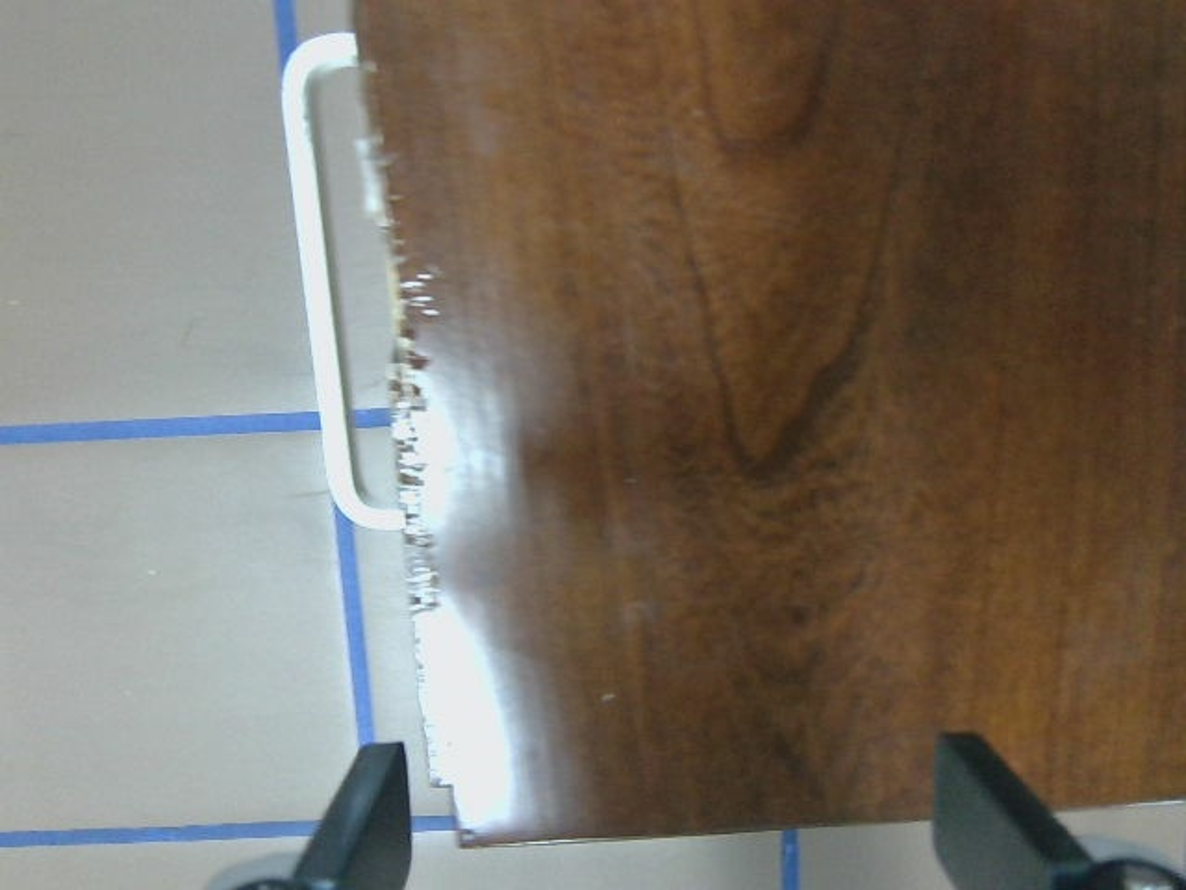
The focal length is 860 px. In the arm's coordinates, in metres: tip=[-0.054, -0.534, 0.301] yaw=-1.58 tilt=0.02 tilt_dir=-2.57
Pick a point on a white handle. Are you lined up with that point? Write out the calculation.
White handle: pixel (327, 54)
Going straight down, the gripper lands at: (637, 592)
Offset right in the picture ≈ -0.097 m
Offset up in the picture ≈ 0.173 m
Picture right, in the arm's axes = (cos(yaw), sin(yaw)) = (cos(-1.58), sin(-1.58)) = (-0.009, -1.000)
Picture up, in the arm's axes = (-sin(yaw), cos(yaw)) = (1.000, -0.009)
Move = offset right × picture right + offset up × picture up = -0.097 × (-0.009, -1.000) + 0.173 × (1.000, -0.009) = (0.174, 0.095) m
Target = tip + move = (-0.054, -0.534) + (0.174, 0.095) = (0.120, -0.439) m
Length of the move = √(0.174² + 0.095²) = 0.198 m
Lined up (within 0.02 m)? 0.198 ≥ 0.02, so no
